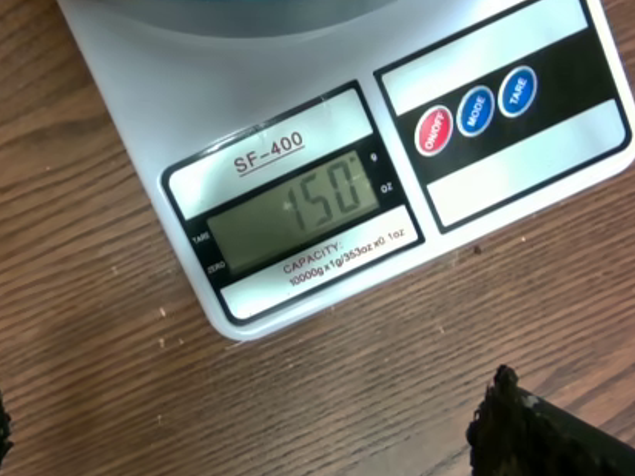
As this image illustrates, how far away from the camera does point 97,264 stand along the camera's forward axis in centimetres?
16.9

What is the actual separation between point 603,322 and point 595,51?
0.09m

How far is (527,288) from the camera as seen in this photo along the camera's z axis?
7.34 inches

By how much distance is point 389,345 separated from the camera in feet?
0.60

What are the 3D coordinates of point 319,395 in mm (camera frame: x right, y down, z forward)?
(0, 56, 179)

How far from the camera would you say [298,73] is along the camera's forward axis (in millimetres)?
154

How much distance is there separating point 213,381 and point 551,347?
120 millimetres

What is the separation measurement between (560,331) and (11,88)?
8.38 inches

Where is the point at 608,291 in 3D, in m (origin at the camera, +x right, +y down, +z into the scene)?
(0.101, 0.019, 0.190)

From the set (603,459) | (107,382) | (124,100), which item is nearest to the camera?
(603,459)

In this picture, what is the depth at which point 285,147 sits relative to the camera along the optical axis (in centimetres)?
15.6

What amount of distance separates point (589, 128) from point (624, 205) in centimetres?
3.7

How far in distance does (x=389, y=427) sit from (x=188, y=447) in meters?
0.07

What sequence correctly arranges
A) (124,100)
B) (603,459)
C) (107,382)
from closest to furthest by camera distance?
(603,459) < (124,100) < (107,382)

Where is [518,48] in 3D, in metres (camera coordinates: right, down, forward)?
(0.062, -0.059, 0.163)

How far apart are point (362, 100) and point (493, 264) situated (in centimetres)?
7.5

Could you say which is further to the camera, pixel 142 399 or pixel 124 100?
pixel 142 399

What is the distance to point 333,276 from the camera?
0.537 feet

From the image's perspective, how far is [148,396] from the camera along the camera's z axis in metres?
0.17

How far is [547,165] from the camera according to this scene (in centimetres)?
17.0

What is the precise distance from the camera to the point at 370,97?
15.8 cm

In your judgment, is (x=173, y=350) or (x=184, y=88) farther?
(x=173, y=350)

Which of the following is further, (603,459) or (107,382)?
(107,382)
